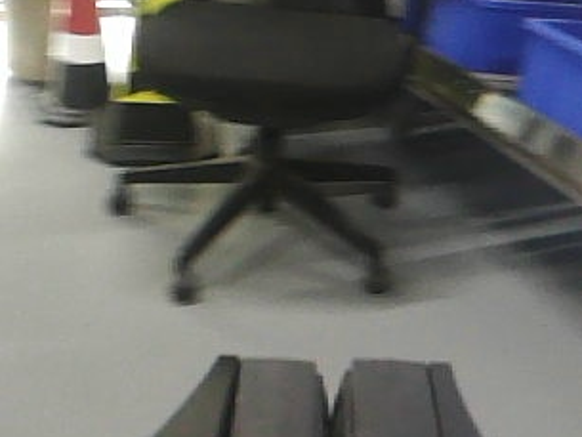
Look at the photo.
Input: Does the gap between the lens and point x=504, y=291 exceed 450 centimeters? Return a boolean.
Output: False
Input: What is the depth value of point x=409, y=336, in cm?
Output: Its depth is about 173 centimeters.
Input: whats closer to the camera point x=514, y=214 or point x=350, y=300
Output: Point x=350, y=300 sits closer.
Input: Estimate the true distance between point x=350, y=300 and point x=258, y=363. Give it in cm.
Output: That's roughly 171 centimeters.
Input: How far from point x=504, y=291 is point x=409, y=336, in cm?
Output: About 29 centimeters.
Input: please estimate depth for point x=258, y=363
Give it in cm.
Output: Depth: 12 centimeters.
